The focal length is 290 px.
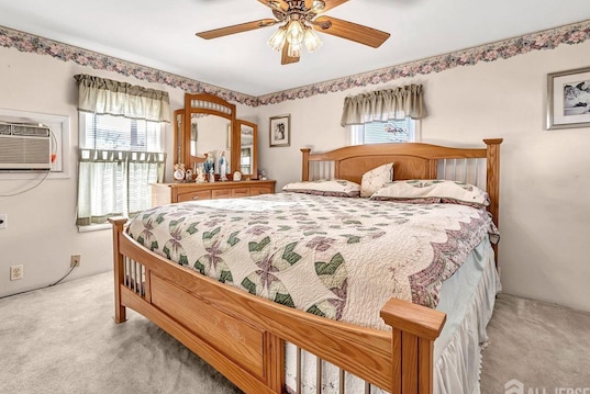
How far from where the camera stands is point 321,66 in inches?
130

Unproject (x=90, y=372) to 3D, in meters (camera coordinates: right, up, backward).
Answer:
(-1.13, -0.97, -1.63)

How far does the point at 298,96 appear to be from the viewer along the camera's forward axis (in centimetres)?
413

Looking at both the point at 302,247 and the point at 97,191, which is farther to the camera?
the point at 97,191

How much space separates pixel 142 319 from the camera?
86.2 inches

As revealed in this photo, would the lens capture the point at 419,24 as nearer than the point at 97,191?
Yes

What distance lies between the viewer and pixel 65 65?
272 centimetres

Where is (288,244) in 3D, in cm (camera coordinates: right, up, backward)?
(-3, -19, -121)

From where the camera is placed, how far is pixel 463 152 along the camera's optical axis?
9.30 ft

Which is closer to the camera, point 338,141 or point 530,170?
point 530,170

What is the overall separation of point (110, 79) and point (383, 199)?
10.1ft

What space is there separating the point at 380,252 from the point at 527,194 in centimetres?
237

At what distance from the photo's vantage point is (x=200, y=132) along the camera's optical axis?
12.4ft

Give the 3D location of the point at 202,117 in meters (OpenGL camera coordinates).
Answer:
(-1.23, 1.06, -3.79)

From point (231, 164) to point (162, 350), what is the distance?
2.75 meters

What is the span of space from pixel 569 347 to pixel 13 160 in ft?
14.4

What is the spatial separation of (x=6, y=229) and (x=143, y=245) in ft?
5.43

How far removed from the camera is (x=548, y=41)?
2471mm

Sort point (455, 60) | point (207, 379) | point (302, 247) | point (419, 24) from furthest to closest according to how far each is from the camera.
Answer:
point (455, 60) → point (419, 24) → point (207, 379) → point (302, 247)

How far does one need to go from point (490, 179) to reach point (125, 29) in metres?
3.51

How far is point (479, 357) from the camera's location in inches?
67.6

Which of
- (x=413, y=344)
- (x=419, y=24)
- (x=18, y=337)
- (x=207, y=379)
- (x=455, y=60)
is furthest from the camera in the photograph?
(x=455, y=60)

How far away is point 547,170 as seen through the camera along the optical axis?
100 inches
